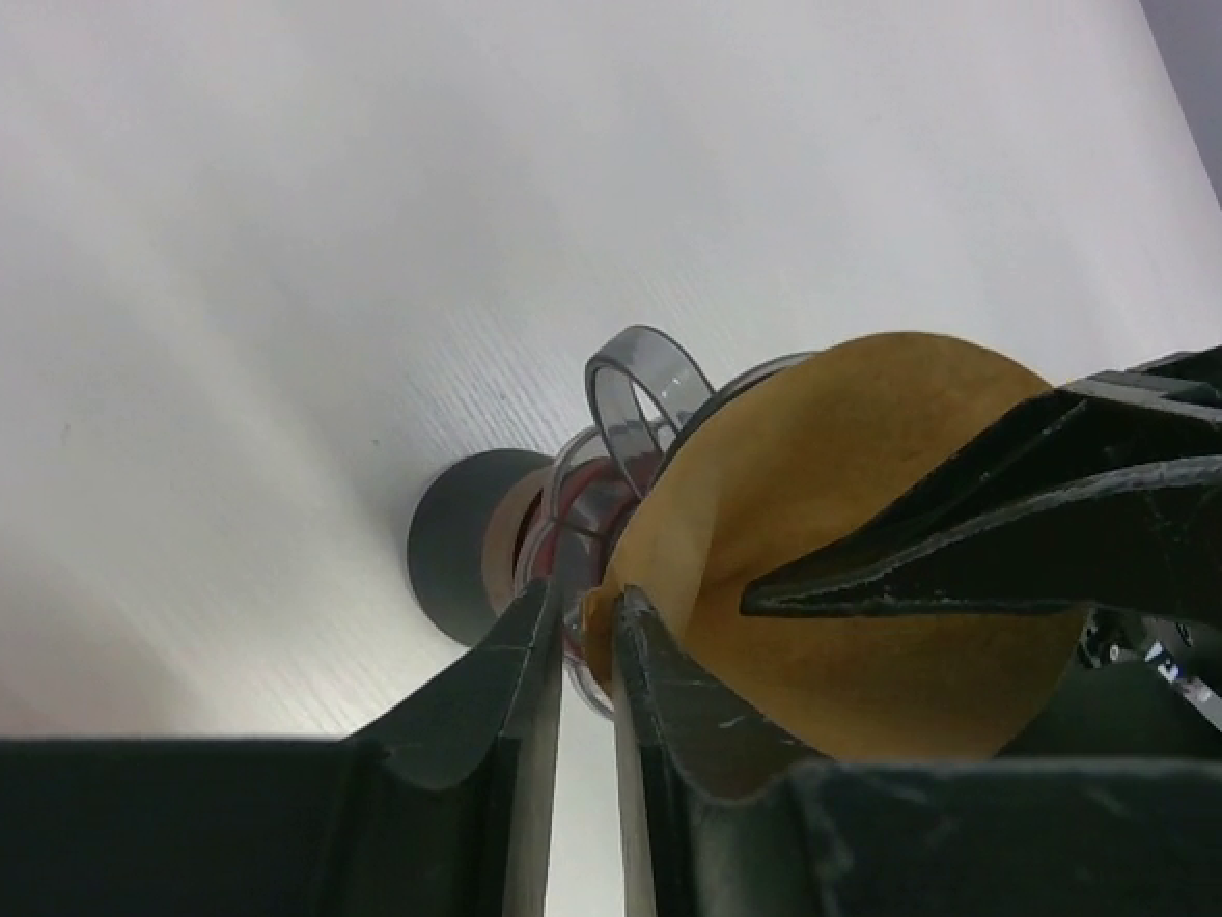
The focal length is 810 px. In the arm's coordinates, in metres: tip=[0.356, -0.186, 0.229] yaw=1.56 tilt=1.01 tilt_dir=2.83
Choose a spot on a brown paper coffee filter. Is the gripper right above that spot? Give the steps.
Brown paper coffee filter: pixel (839, 498)
Where the gripper would land: (378, 580)
Gap right in the image ≈ 0.064 m
Gap up in the image ≈ 0.021 m
Image right, in the arm's axes = (cos(yaw), sin(yaw)) = (cos(1.56), sin(1.56)) = (0.011, 1.000)
Image up, in the arm's axes = (-sin(yaw), cos(yaw)) = (-1.000, 0.011)
Move = gap right × image right + gap up × image up = 0.064 × (0.011, 1.000) + 0.021 × (-1.000, 0.011) = (-0.020, 0.064) m
Target = tip + move = (0.356, -0.186) + (-0.020, 0.064) = (0.336, -0.122) m
Distance to move = √((-0.020)² + 0.064²) = 0.067 m
Lined up (within 0.02 m)? 0.067 ≥ 0.02, so no
